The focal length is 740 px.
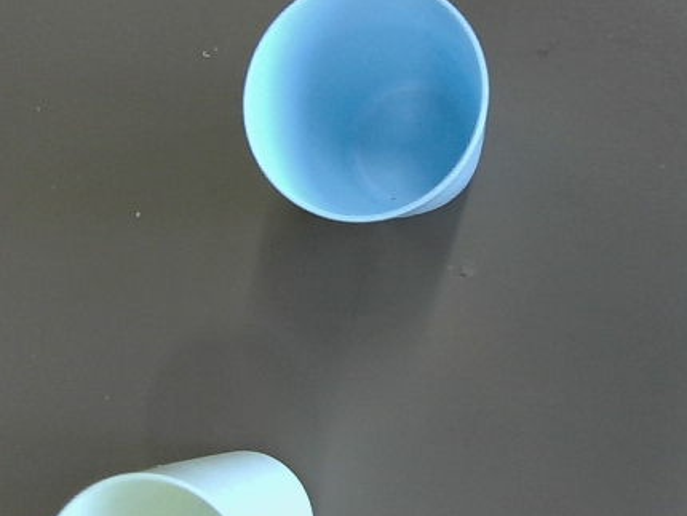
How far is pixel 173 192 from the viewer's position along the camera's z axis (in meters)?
0.331

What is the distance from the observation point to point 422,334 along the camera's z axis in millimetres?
298

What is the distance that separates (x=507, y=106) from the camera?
29.2 centimetres

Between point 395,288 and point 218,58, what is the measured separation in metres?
0.129

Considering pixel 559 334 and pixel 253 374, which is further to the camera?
pixel 253 374

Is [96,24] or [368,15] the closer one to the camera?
[368,15]

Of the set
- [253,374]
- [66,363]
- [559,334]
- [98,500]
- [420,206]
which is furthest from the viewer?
[66,363]

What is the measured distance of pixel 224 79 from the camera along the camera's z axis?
32.7 cm

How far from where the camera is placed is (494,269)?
0.291 meters

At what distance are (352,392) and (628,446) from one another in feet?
0.358

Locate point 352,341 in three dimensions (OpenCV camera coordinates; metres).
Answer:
(0.004, 0.034, 0.306)

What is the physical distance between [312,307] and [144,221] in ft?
0.285

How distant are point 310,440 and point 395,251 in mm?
85

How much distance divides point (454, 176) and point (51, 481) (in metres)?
0.239

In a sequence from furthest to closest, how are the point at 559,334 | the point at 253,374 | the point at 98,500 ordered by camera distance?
the point at 253,374, the point at 559,334, the point at 98,500

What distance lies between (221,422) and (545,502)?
13.6cm

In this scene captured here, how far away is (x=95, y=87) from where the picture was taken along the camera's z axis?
0.344m

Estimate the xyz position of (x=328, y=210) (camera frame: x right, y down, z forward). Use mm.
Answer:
(-5, -15, 229)

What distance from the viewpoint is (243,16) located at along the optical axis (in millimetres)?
326

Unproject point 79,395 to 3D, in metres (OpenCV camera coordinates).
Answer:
(-0.116, 0.060, 0.339)

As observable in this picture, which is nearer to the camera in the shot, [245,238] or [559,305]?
[559,305]

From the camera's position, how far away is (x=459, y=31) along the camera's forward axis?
0.719 feet

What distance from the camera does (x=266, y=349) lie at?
0.316 m
